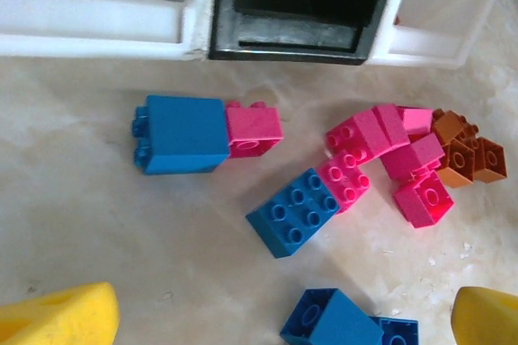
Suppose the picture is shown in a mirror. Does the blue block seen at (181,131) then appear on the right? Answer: yes
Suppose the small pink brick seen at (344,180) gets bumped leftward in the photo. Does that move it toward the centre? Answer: yes
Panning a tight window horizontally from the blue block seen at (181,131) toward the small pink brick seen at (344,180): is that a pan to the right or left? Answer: right
